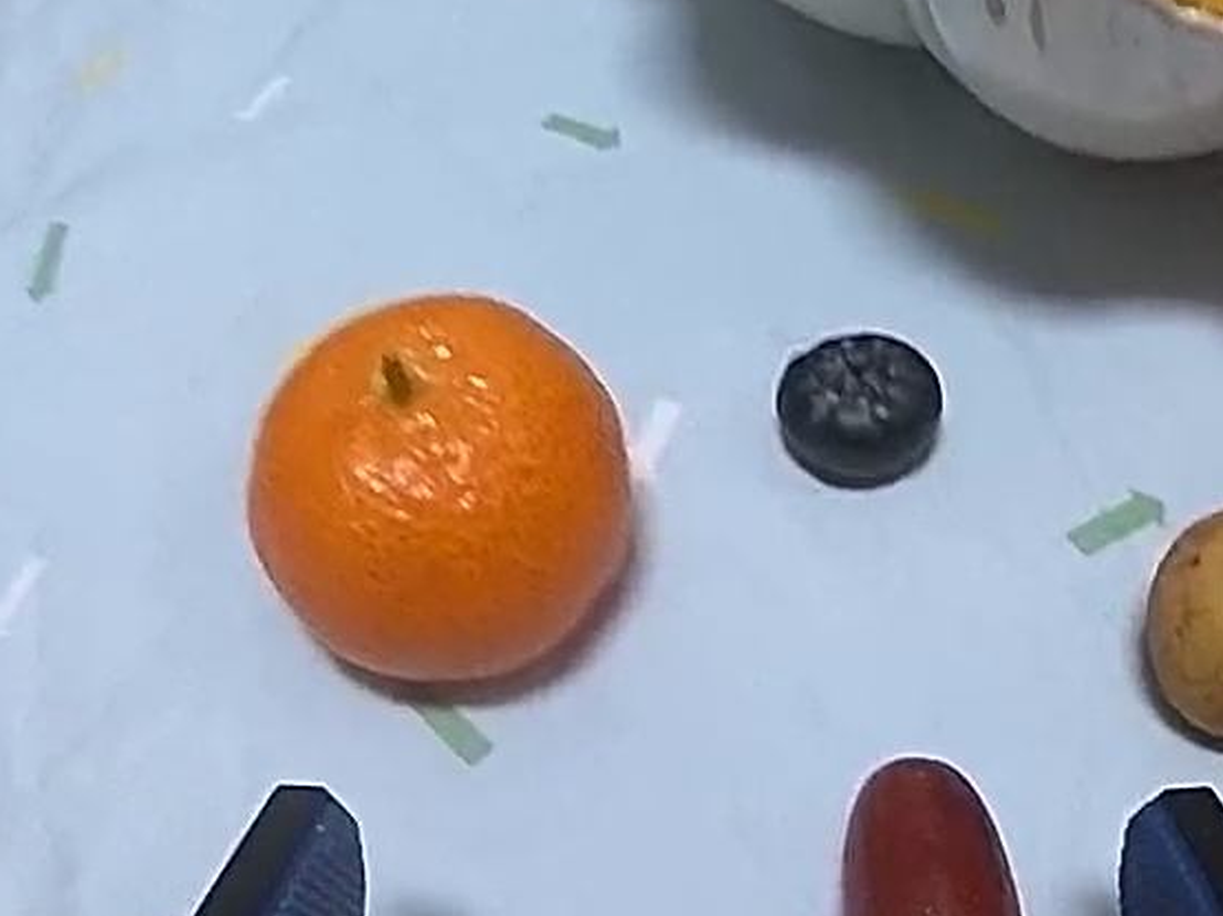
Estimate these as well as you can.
Prompt: Taking max over x of the image's centre point and the dark round fruit at (857, 405), which would be picked, the object or the centre?
Response: the object

Prompt: Sweeping sideways from the photo's centre, which direction gets you to the red oblong fruit at (930, 912) before you hit the edge, right or left?
Response: right

Prompt: Should the camera swing right or left to carry the red oblong fruit at (930, 912) away from the centre of the view?
Response: left

